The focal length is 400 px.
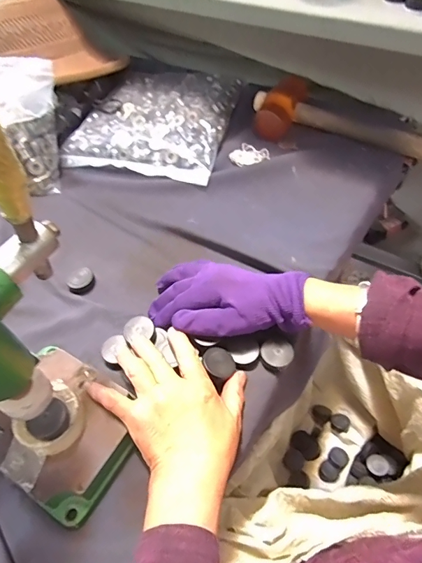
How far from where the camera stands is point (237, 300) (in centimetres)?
38.1

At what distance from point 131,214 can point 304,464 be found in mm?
504

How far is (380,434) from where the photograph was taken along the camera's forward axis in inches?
25.96

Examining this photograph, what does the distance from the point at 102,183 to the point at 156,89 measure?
21.6 cm

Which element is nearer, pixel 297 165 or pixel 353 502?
pixel 353 502

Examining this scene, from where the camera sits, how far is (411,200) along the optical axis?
1187 millimetres

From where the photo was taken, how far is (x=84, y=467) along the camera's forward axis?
0.337 m

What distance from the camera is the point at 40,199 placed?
1.916 feet

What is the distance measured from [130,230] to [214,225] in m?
0.113

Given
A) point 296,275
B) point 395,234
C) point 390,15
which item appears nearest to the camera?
point 296,275

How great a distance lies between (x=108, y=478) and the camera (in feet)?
1.158

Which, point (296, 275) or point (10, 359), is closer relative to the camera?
point (10, 359)

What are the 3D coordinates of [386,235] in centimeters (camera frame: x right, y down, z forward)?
(49.9, -13.0, 113.7)

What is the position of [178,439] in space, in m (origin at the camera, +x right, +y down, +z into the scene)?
(-0.026, 0.128, 0.324)

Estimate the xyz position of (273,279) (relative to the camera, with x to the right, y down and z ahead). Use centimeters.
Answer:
(6.2, -0.2, 39.5)

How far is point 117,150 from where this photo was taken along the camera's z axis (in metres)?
0.616

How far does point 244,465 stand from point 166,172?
41.0 cm

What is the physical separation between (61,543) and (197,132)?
534 mm

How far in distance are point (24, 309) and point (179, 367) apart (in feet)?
0.722

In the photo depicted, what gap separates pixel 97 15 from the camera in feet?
2.799

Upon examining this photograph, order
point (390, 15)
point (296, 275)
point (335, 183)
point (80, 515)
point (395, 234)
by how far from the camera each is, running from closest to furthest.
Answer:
point (80, 515)
point (296, 275)
point (390, 15)
point (335, 183)
point (395, 234)

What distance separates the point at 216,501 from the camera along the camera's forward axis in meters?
0.302
